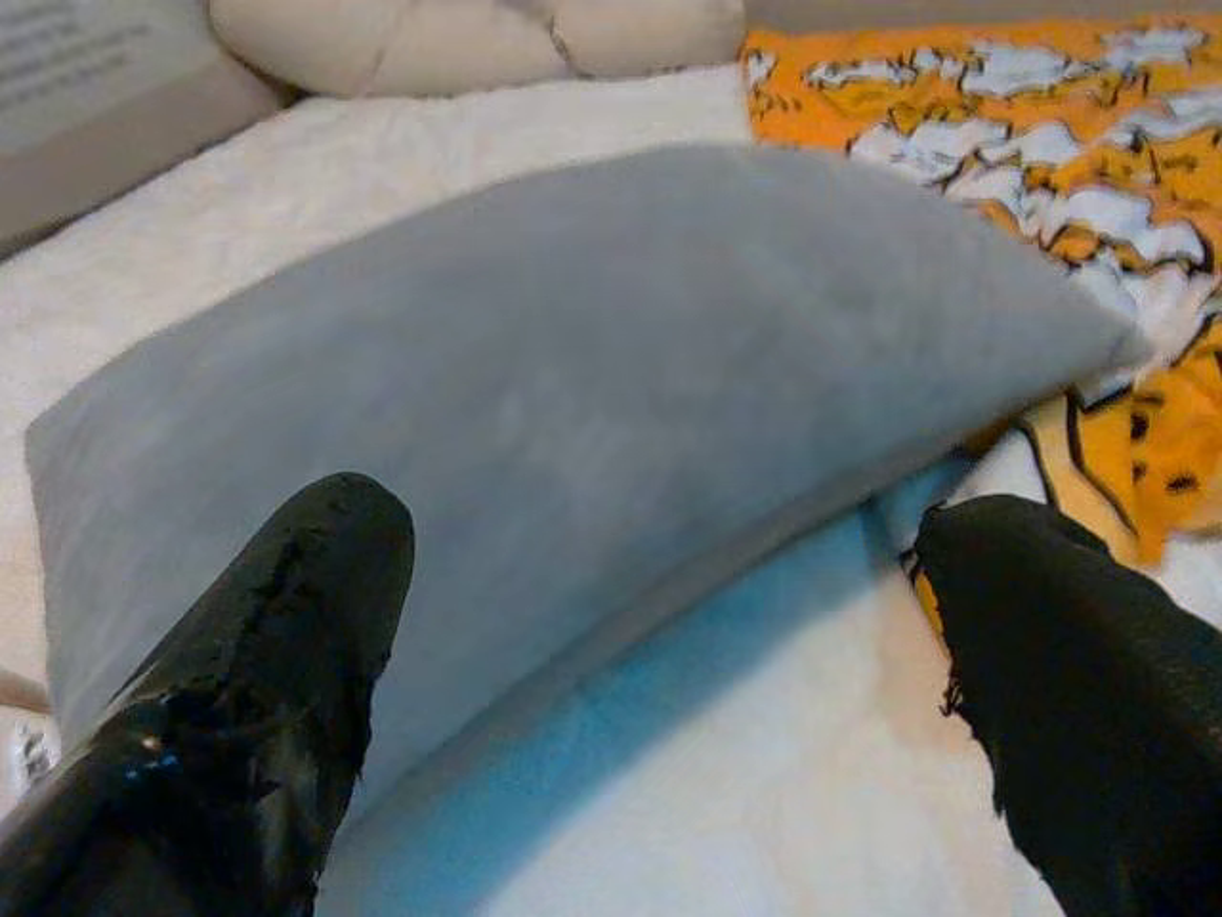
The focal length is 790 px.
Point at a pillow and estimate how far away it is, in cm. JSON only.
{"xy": [571, 363], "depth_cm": 22.9}
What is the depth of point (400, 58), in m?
1.102
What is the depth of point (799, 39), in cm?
108.0
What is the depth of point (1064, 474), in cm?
31.0
